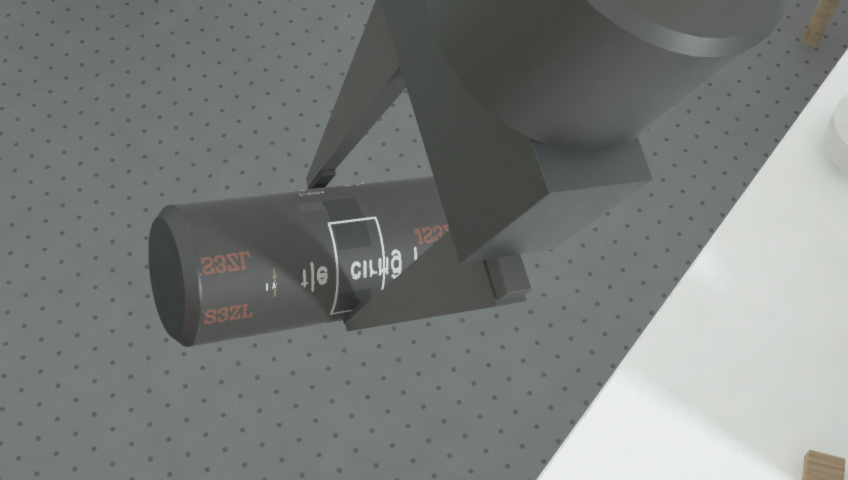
What's the depth of the can seen at column 285, row 256 in this frame, in inches?
Answer: roughly 16.0 inches
What's the depth of the surface at column 716, row 129 in this frame, in inches?
Answer: roughly 68.9 inches
What's the depth of the surface at column 65, row 100 in this frame, in inches?
Answer: roughly 69.2 inches
What's the depth of the surface at column 211, row 404 in this frame, in inches?
Answer: roughly 59.1 inches
What's the depth of the surface at column 693, row 63 in this frame, in inches?
Answer: roughly 9.7 inches
What's the depth of the surface at column 787, row 299 in this frame, in inches?
Answer: roughly 32.5 inches
Of the surface at column 839, row 457 and the surface at column 301, row 320, which sits deeper in the scene?
Answer: the surface at column 839, row 457
Straight-line distance, the surface at column 693, row 63 to the can seen at column 285, row 256, in inches?
Answer: roughly 7.8 inches
